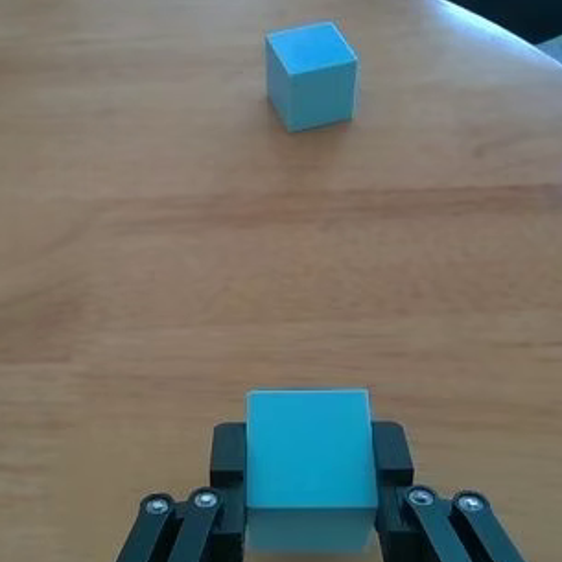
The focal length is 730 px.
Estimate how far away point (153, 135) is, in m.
0.31
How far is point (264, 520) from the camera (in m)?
0.16
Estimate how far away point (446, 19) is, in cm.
36.3
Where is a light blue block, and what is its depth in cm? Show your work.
Position in the image: (312, 65)
Opposite edges: (303, 26), (321, 126)
Apparent size = sqrt((321 - 303)^2 + (126 - 26)^2) = 102 px
Actual size: about 4.2 cm
Depth = focal length * actual size / apparent size = 730 * 4.2 / 102 = 30.1 cm
